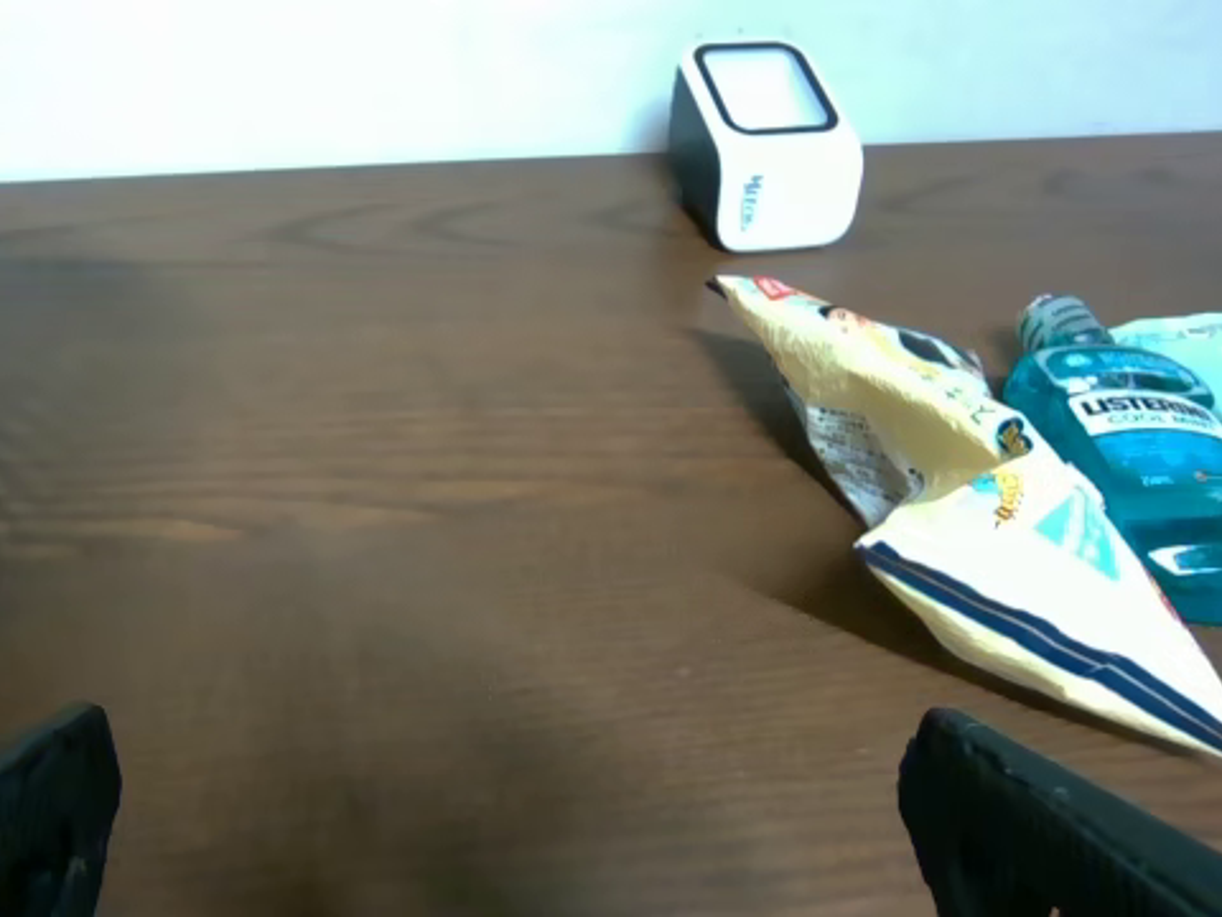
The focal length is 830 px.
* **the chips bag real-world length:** 222 millimetres.
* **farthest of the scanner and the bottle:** The scanner.
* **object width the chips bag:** 63 millimetres.
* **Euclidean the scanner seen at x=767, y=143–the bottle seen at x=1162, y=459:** 251 millimetres.
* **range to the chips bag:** 259 millimetres.
